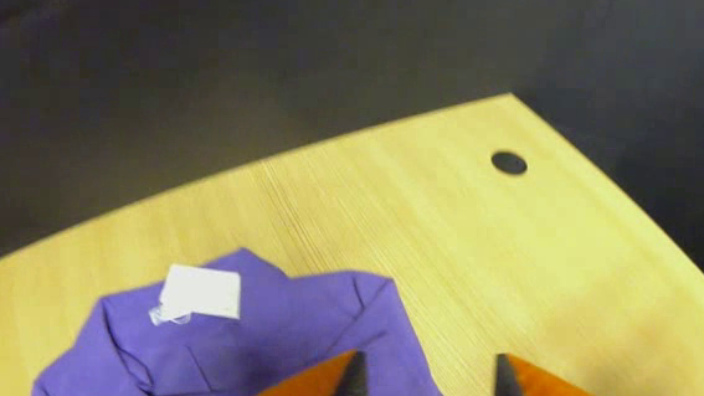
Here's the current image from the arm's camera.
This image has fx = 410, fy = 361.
**Question:** How far does the camera sit from the point at [152, 385]? A rough figure will do.
**Answer:** The distance between the lens and the point at [152, 385] is 13 inches.

**Question:** I want to know how far the white tag at [200, 292] is from the camera. A rough figure will do.
**Answer:** The depth of the white tag at [200, 292] is 16 inches.

**Question:** Roughly how far is the table at [586, 286] from the white tag at [200, 292] in the actual scene? A rough figure will do.
**Answer:** The segment joining the table at [586, 286] and the white tag at [200, 292] has a length of 18 inches.

**Question:** Can you tell if the table at [586, 286] is more than 37 inches away from the camera? Reply YES or NO.
**Answer:** NO

